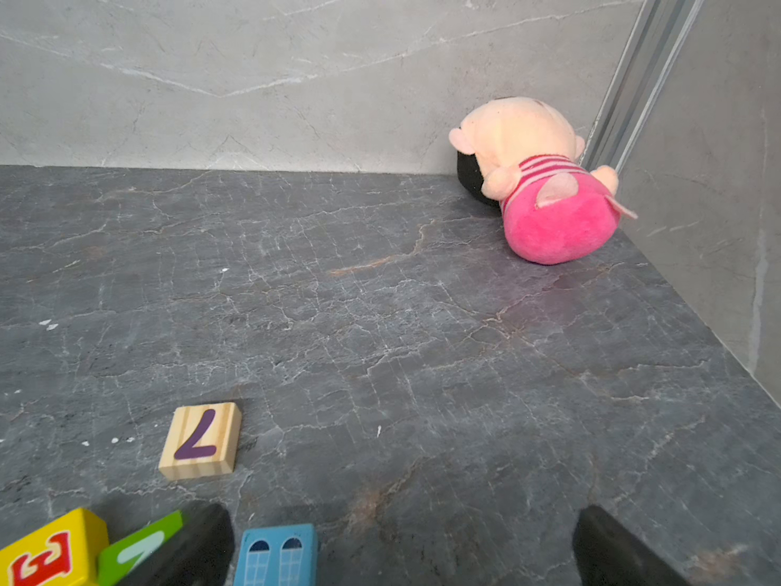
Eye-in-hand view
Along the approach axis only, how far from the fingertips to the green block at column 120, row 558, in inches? 0.9
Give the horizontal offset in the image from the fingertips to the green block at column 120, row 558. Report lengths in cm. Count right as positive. -11.5
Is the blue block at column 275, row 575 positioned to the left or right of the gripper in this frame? left
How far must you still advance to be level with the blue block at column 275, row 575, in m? 0.018
